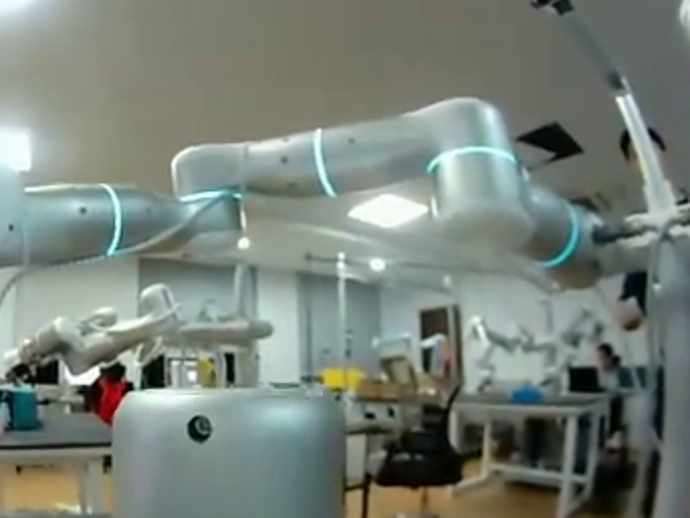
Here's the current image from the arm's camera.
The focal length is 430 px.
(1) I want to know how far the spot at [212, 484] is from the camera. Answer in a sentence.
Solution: The spot at [212, 484] is at a depth of 0.06m.
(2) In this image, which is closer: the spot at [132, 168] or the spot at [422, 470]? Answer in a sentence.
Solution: Of the spot at [132, 168] and the spot at [422, 470], the camera is closer to the spot at [422, 470].
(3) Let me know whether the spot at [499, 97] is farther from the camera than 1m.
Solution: Yes.
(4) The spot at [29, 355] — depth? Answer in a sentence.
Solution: The distance between the lens and the spot at [29, 355] is 1.14m.
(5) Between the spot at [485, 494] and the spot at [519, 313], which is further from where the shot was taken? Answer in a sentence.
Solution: As for the spot at [519, 313] and the spot at [485, 494], the farther away is the spot at [519, 313].
